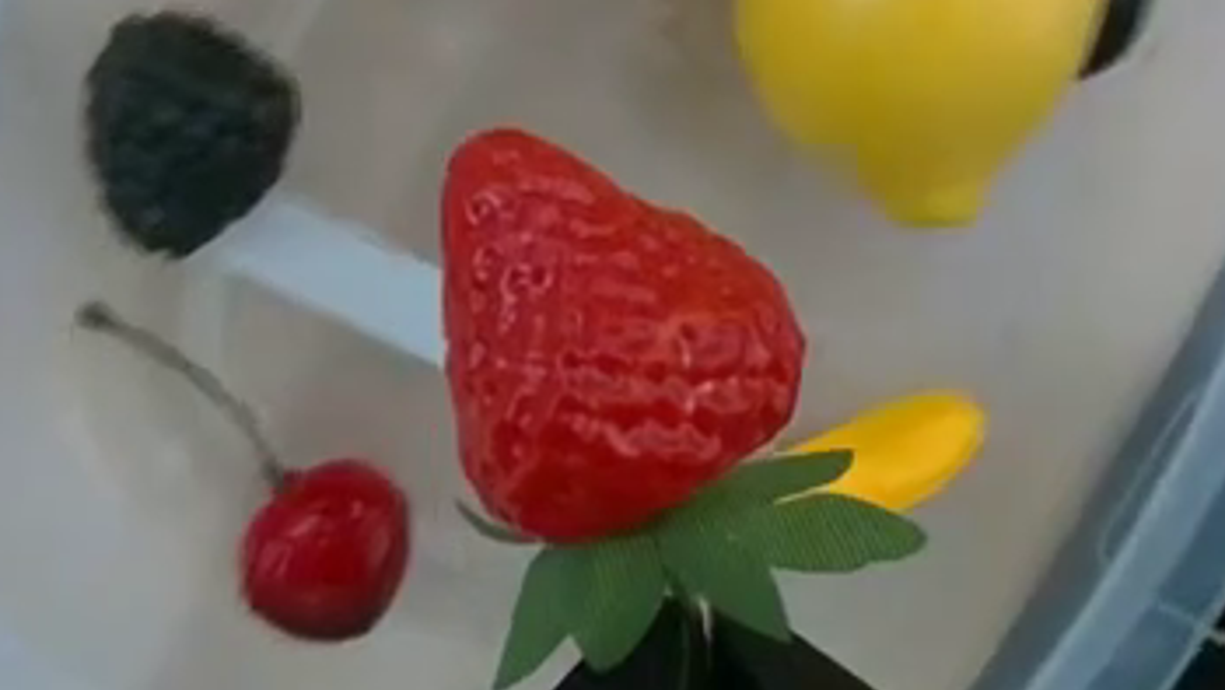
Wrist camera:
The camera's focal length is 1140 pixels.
Prompt: From which side should air be blown at the cherry located at column 323, row 537 to move it away from the photo's middle, right or left?
Response: right

Prompt: If image x increased to the left instead, would the x of the red strawberry located at column 621, row 320 minus the x of the cherry located at column 323, row 537 be positive or negative?
Response: negative

Prompt: Suppose a depth-based mist overlay is applied to the picture. Which of the red strawberry located at column 621, row 320 or the cherry located at column 323, row 537 would be hidden more by the mist?
Response: the cherry

Prompt: In a left-right flipped copy of this picture, which side would the blackberry be on relative to the red strawberry located at column 621, row 320, left or right?
Response: right

Prompt: Pulling the blackberry toward the side edge of the photo it's closest to: right or left?
Response: left

